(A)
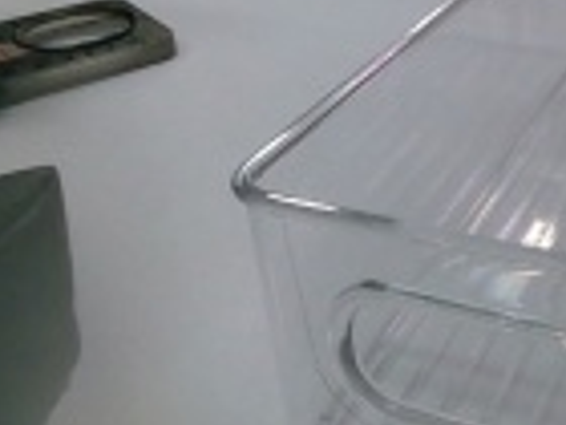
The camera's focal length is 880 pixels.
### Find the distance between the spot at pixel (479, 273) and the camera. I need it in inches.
5.6

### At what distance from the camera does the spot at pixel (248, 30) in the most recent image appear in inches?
17.2

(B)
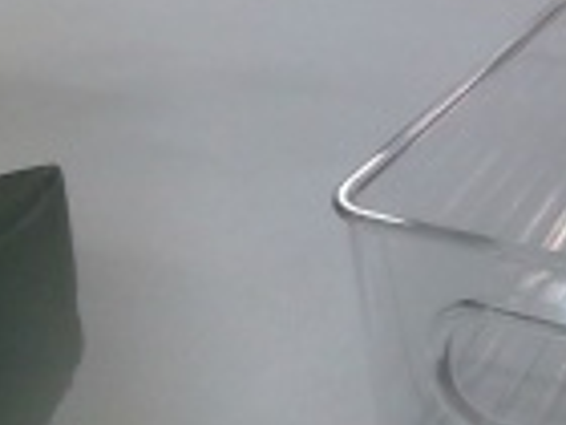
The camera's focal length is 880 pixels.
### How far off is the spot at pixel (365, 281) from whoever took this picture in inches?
6.6

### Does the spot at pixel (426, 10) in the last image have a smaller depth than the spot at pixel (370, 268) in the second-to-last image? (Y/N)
N

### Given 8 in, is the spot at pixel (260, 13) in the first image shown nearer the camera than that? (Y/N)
N

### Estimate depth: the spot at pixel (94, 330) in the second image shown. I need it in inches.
10.6

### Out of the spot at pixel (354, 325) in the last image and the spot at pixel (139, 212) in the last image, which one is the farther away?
spot at pixel (139, 212) in the last image

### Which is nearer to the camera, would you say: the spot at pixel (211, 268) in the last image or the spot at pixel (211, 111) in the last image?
spot at pixel (211, 268) in the last image

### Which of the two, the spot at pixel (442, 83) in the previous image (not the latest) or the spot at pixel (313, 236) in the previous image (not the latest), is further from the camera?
spot at pixel (442, 83) in the previous image (not the latest)

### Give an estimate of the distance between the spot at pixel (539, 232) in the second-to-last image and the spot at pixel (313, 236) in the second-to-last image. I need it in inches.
5.1

